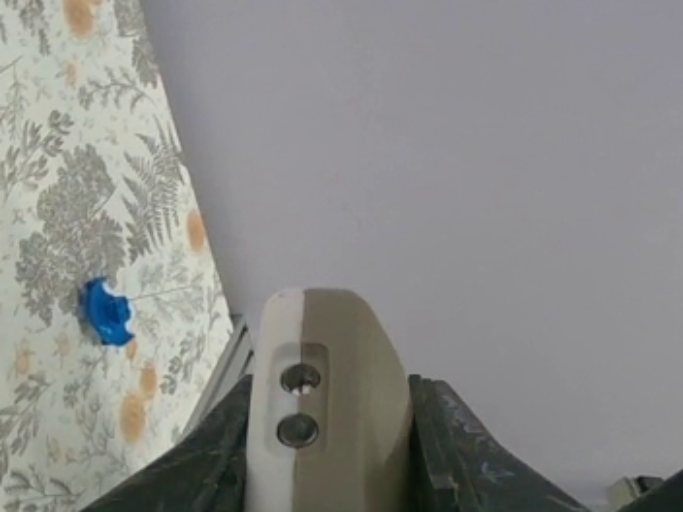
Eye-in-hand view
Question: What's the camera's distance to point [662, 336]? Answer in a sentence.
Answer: The depth of point [662, 336] is 82.3 centimetres.

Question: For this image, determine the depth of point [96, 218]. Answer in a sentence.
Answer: In camera coordinates, point [96, 218] has a depth of 61.6 centimetres.

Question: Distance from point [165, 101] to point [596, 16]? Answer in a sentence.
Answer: The distance of point [596, 16] from point [165, 101] is about 38.0 centimetres.

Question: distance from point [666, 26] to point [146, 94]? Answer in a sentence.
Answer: From point [666, 26] to point [146, 94] it is 44.1 centimetres.

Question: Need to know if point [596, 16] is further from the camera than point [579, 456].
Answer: no

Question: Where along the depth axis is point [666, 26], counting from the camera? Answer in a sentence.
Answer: The estimated depth of point [666, 26] from the camera is 69.2 centimetres.

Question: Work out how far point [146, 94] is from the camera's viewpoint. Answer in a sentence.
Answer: From the lens, point [146, 94] is about 72.3 centimetres away.

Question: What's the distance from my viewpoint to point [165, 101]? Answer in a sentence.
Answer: The image puts point [165, 101] at a depth of 75.8 centimetres.

